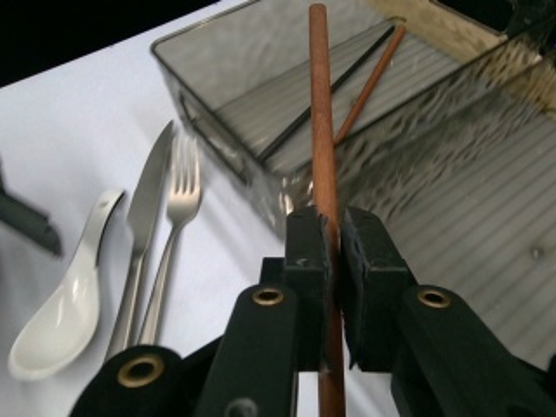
- Is there a knife in view?
- Yes.
